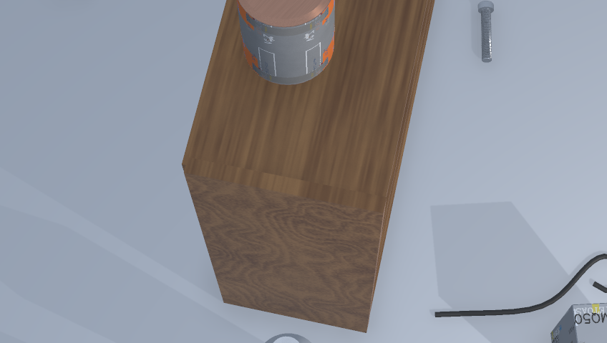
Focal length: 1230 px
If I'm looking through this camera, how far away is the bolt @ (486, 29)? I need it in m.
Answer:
1.45 metres.
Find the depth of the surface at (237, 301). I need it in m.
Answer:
The surface at (237, 301) sits about 1.33 metres away.
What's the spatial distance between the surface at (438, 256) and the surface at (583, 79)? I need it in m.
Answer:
About 0.28 metres, straight-line.
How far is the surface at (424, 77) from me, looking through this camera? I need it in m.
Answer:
Its depth is about 1.44 metres.
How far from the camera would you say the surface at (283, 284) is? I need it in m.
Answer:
Looks like 1.22 metres.
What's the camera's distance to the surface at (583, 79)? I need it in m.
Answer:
Roughly 1.44 metres from the viewpoint.
